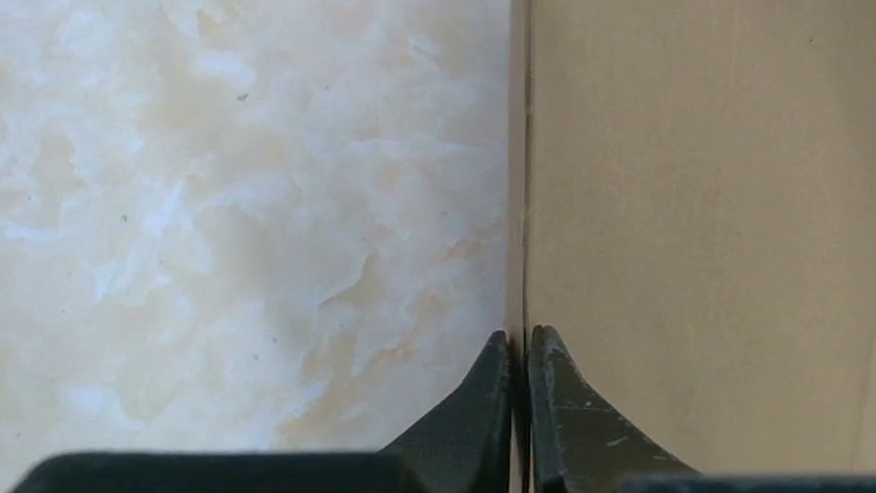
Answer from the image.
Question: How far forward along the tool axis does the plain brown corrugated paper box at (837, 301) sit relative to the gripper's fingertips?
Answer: 4.8 cm

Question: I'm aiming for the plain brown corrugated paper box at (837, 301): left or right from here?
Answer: Right

